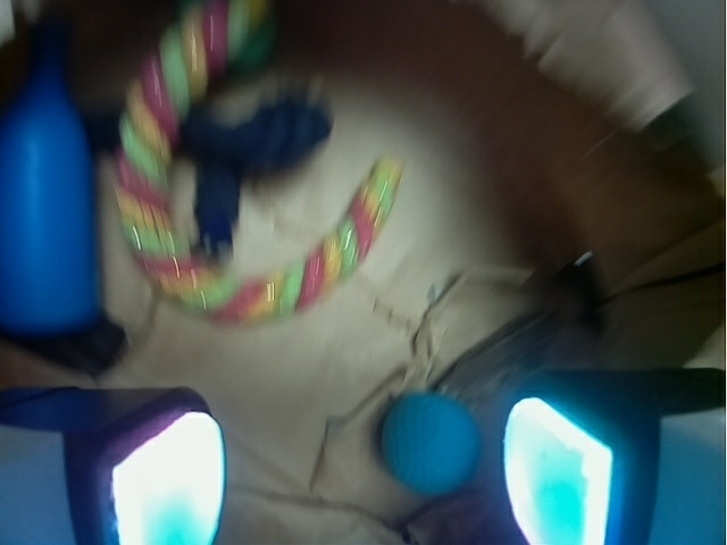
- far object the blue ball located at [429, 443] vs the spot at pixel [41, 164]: The blue ball located at [429, 443]
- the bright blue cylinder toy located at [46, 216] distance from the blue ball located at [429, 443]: 162 millimeters
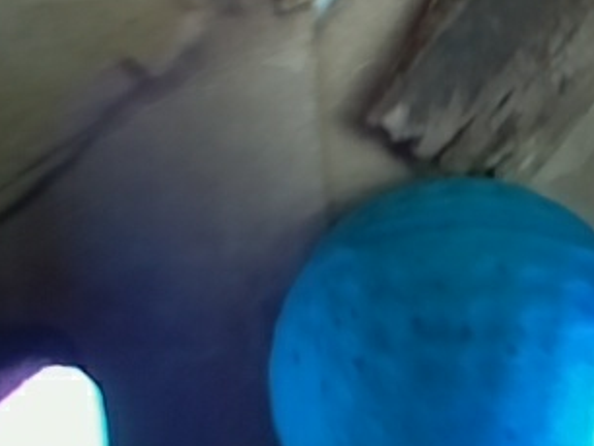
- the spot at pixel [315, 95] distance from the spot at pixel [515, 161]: 27 millimeters
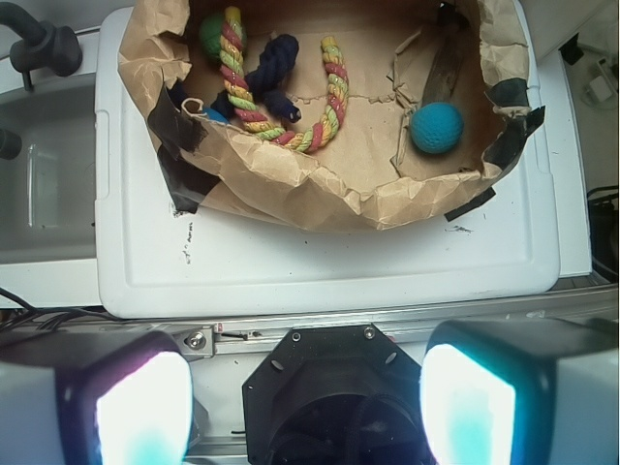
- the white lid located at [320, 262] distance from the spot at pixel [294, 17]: 230 millimeters
